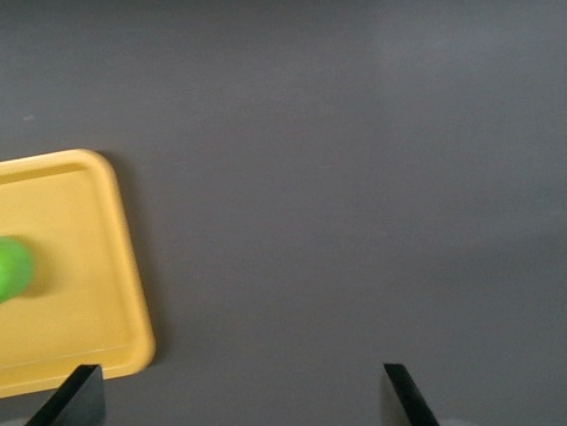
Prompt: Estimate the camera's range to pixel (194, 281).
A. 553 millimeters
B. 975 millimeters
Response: A

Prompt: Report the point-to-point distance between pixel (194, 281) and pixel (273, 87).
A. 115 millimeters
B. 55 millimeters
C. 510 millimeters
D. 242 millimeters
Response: D

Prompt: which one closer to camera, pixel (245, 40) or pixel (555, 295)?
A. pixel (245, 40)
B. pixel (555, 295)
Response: A

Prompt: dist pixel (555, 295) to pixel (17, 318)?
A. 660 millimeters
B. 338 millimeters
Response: A

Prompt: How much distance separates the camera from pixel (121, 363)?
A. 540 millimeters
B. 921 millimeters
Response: A

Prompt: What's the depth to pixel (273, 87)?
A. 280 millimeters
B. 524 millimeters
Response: B

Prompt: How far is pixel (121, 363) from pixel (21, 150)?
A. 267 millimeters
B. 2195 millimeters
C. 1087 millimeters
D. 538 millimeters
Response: A

